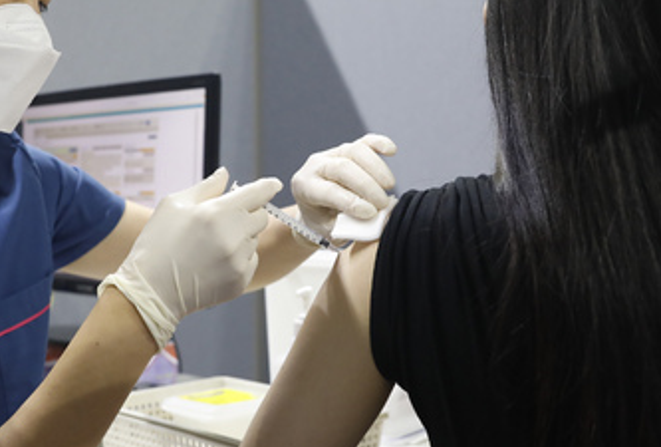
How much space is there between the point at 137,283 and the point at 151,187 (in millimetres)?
767

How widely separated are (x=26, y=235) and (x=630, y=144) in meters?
0.72

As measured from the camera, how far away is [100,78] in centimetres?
178

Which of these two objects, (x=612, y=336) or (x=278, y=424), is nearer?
(x=612, y=336)

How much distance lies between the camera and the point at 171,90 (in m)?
1.51

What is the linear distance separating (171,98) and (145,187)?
18cm

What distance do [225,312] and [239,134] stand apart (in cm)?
42

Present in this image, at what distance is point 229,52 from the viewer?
2026 mm

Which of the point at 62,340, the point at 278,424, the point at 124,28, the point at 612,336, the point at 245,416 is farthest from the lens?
the point at 124,28

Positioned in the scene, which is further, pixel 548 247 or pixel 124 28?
pixel 124 28

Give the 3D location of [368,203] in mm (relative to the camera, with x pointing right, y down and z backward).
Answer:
(36, -20, -859)

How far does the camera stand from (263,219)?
3.00 feet

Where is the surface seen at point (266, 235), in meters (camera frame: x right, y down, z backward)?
(-0.09, 0.02, -1.23)

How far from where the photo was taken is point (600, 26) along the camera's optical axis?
678mm

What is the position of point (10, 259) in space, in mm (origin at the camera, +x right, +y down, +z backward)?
(-385, 43, -1010)

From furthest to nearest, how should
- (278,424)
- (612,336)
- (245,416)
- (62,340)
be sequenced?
(62,340), (245,416), (278,424), (612,336)

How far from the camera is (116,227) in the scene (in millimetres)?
1246

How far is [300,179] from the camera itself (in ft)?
3.20

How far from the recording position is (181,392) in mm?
1270

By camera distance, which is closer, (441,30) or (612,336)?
(612,336)

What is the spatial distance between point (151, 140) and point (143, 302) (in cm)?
78

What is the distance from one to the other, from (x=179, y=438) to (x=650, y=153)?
685mm

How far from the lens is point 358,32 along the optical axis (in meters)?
1.85
